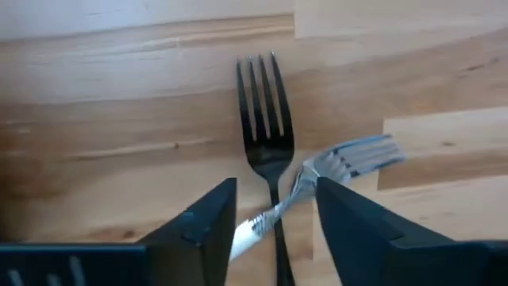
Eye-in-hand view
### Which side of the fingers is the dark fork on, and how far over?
left by 4 millimetres

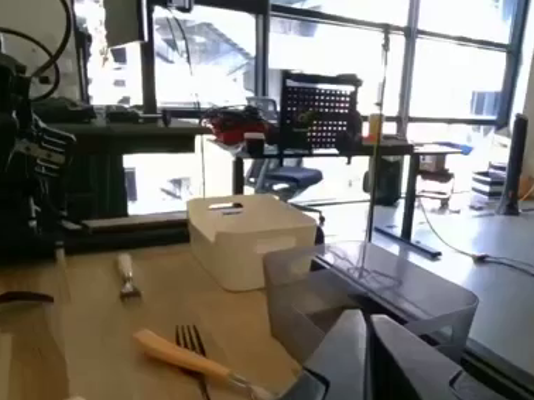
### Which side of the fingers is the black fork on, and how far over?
left by 158 millimetres

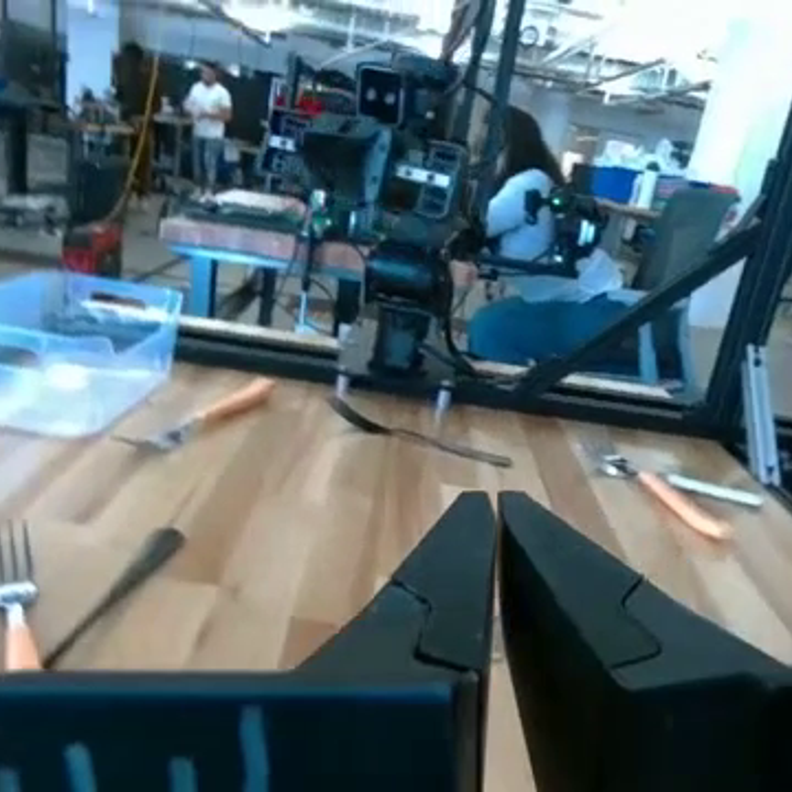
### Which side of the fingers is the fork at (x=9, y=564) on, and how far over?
left by 245 millimetres

